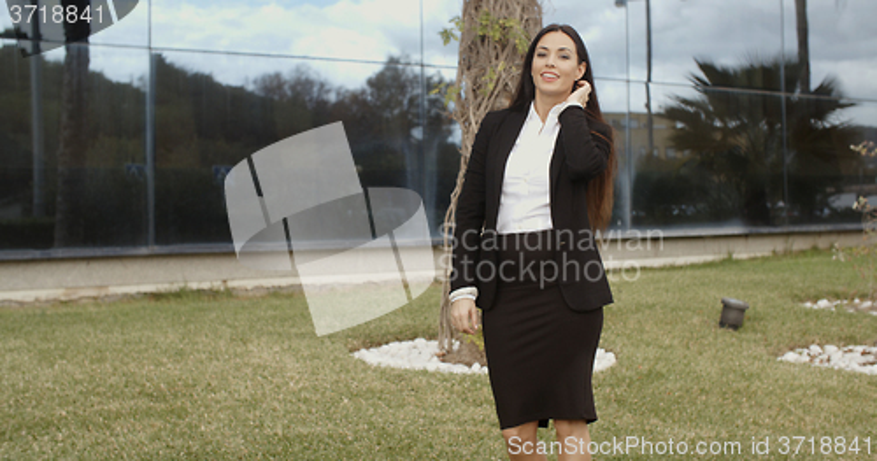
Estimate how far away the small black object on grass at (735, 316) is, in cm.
582.4
